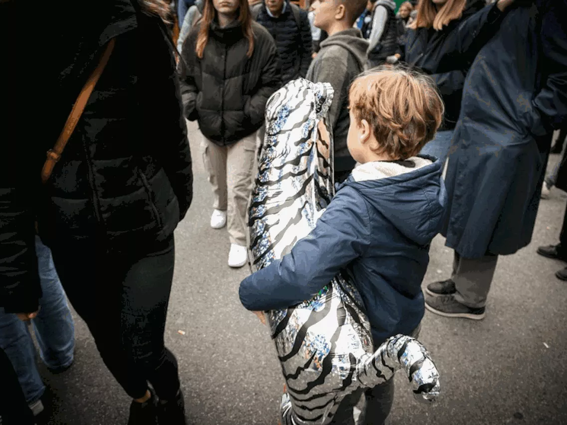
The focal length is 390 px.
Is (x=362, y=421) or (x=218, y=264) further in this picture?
(x=218, y=264)

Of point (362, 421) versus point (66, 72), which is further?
point (362, 421)

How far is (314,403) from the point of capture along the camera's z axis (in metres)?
1.10

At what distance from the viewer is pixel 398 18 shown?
216 inches

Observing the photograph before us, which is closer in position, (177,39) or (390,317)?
(390,317)

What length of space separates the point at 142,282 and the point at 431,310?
179 centimetres

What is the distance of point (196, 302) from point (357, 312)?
160 centimetres

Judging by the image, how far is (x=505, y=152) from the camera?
1821mm

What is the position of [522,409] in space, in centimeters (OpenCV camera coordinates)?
(113, 93, 183)

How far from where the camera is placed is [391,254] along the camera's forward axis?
1091 mm

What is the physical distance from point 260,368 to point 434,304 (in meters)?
1.13

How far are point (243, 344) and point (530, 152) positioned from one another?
1.75 metres

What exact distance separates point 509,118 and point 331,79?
85 centimetres

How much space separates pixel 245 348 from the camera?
7.05 ft

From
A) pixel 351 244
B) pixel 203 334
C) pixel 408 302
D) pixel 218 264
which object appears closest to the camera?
pixel 351 244

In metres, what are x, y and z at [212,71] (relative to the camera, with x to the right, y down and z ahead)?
(-0.44, -0.87, 2.46)

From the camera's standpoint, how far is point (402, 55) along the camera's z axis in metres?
5.22

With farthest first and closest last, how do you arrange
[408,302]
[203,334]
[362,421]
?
[203,334] > [362,421] > [408,302]

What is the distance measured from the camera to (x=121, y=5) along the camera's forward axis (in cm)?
102

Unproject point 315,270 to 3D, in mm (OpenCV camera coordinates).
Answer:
(81, 146, 993)

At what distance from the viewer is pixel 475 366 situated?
2047 mm

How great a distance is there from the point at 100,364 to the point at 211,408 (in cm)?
67

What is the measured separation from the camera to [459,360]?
2086 millimetres
